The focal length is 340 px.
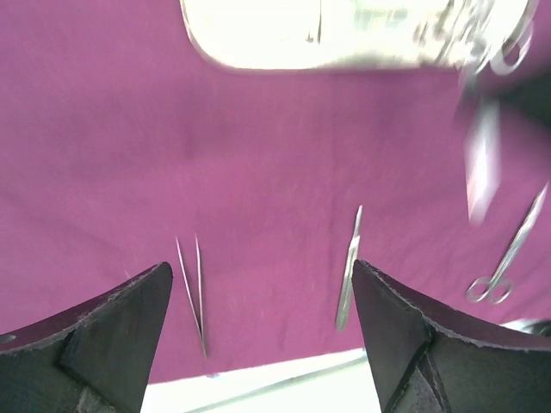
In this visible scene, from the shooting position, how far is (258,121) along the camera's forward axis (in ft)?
0.81

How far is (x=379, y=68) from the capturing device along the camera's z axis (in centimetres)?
24.7

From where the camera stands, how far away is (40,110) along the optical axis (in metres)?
0.22

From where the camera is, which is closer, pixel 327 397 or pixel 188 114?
pixel 188 114

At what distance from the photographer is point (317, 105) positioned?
25.0 centimetres

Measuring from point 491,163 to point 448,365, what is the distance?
0.29 meters

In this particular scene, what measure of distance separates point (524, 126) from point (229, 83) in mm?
254

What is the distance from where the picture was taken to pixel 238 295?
1.003 ft

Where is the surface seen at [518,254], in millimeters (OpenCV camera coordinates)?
(247, 47, 346)

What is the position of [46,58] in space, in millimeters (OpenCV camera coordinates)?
(-148, -95, 209)

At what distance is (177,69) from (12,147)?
12.5cm

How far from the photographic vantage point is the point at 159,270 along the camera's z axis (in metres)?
0.13

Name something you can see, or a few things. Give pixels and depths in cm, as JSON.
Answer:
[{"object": "tweezers", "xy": [201, 336], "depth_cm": 31.7}, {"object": "cloth", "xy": [258, 172], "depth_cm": 26.3}]

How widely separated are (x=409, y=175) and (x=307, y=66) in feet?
0.41

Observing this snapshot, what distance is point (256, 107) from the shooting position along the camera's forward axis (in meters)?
0.24

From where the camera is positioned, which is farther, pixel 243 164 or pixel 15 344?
pixel 243 164

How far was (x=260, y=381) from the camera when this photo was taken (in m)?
0.36

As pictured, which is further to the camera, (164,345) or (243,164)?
(164,345)
